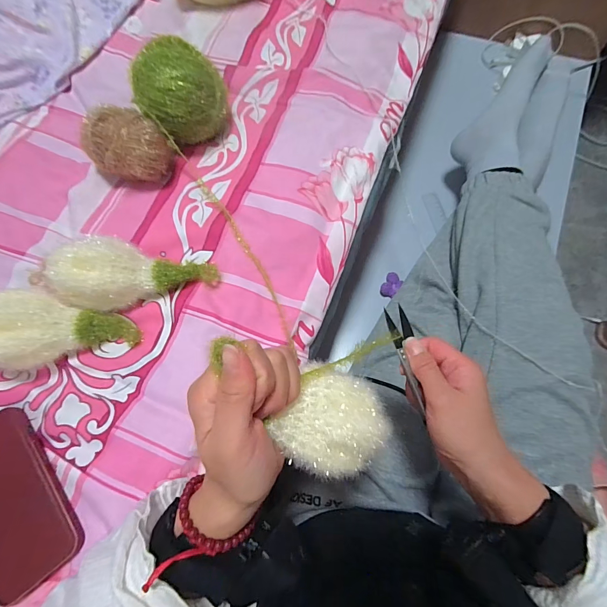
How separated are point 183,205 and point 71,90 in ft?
0.87

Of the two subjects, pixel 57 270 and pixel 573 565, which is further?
pixel 57 270

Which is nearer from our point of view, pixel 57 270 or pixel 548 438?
pixel 57 270

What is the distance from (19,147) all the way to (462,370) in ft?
1.92

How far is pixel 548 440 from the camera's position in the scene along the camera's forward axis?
1.216 feet

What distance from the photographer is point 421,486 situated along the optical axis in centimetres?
41.1

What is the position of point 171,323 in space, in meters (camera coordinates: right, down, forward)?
(-0.136, 0.021, 0.357)

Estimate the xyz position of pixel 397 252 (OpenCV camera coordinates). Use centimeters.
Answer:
(17.4, -9.4, 64.1)

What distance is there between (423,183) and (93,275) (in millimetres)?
617

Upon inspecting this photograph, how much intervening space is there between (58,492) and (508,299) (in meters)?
0.52

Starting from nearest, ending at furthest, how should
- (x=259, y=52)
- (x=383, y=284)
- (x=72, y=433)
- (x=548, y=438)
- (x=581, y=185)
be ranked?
(x=72, y=433) < (x=548, y=438) < (x=259, y=52) < (x=383, y=284) < (x=581, y=185)

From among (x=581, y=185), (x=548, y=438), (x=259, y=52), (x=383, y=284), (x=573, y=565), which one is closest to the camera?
(x=573, y=565)

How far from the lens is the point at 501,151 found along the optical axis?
21.80 inches

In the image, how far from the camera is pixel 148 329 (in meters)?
0.36

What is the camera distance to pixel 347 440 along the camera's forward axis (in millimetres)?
223

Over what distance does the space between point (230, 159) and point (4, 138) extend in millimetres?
301

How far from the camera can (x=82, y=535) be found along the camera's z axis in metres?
0.29

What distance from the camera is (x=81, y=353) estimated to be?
0.35 m

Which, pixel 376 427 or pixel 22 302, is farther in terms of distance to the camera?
pixel 22 302

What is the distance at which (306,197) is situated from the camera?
415 mm

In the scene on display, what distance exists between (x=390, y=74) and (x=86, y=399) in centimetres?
56.3

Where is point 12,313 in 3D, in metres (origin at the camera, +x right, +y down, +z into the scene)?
(-0.255, 0.009, 0.302)

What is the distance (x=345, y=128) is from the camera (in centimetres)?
44.9
